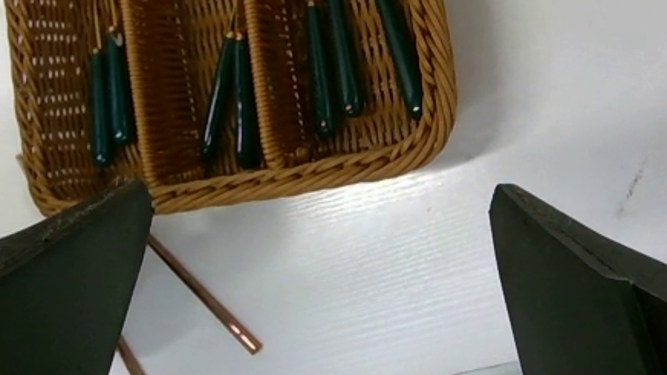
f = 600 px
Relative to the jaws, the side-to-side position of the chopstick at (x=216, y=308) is 8.1 centimeters to the left.
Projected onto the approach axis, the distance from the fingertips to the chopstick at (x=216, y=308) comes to 8.6 centimeters.
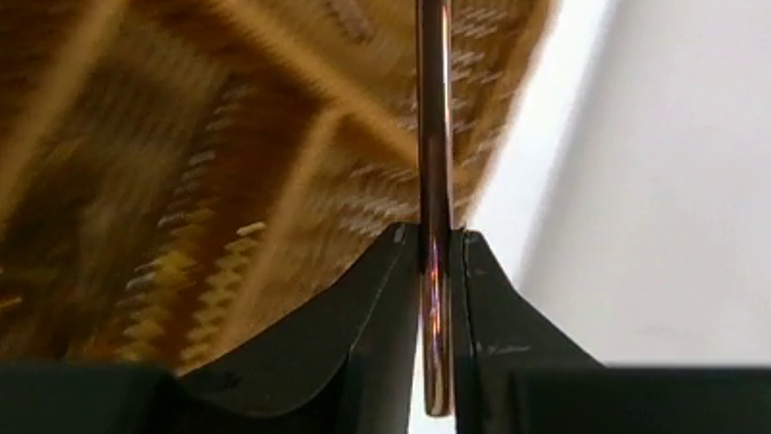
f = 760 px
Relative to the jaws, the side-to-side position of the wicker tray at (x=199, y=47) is 7.4 centimeters to the left.
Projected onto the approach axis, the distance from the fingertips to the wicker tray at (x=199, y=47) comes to 9.1 centimeters.
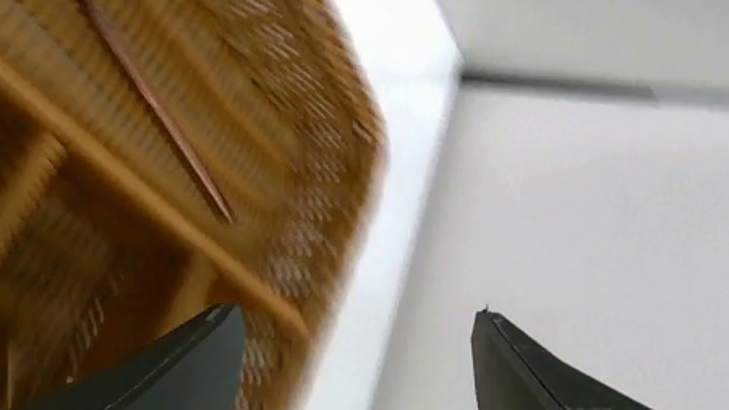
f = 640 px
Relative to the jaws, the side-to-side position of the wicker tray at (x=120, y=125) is 10.4 centimeters to the left.
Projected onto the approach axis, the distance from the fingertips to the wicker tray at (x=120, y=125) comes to 12.9 centimeters.
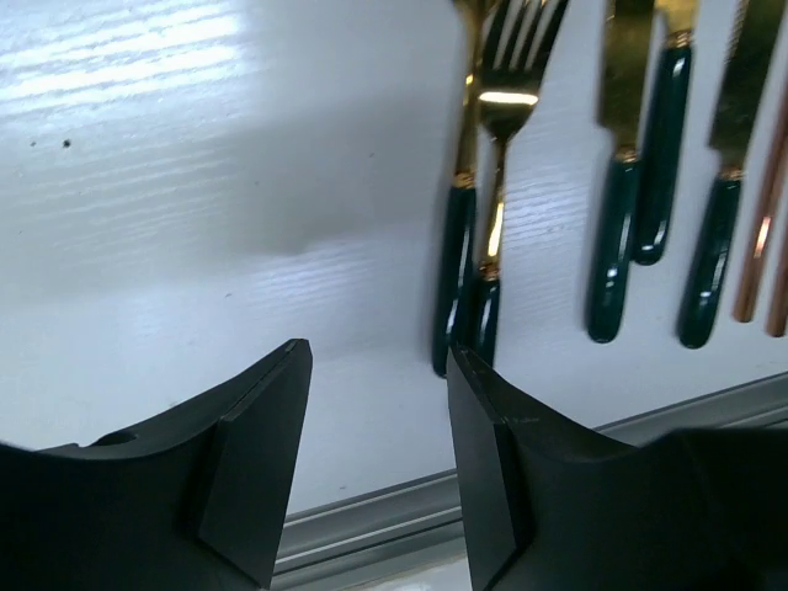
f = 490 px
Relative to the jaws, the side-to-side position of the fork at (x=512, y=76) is 4.4 centimeters to the right.
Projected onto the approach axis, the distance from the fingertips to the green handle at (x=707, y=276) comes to 6.1 centimeters.
